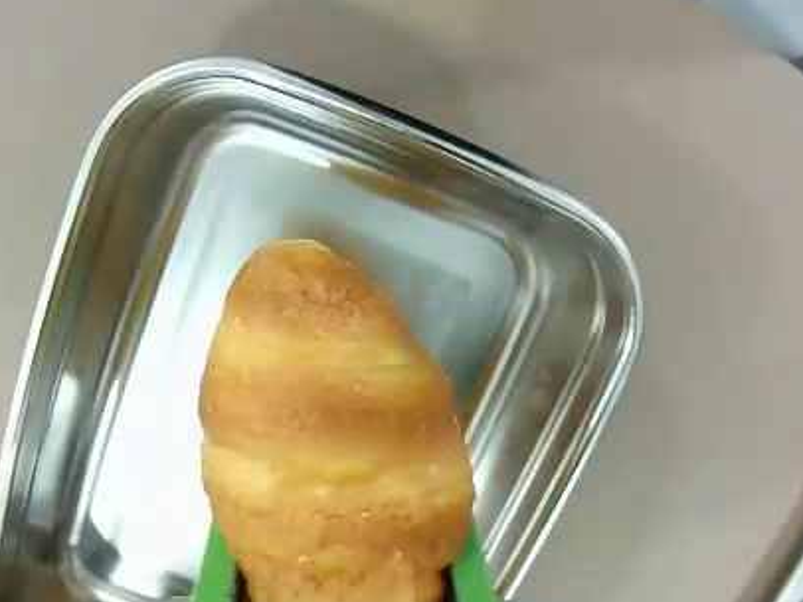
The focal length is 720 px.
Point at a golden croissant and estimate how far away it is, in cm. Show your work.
Location: (335, 462)
Endpoints: (220, 532), (472, 493)
Span in pixels = √((472 − 220)² + (532 − 493)²) = 255 px
True span ≈ 4.4 cm
Depth = focal length × true span ÷ span in pixels = 720 × 4.4 ÷ 255 = 12.4 cm
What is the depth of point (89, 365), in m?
0.189
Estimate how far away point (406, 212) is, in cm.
19.1
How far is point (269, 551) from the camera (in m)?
0.114
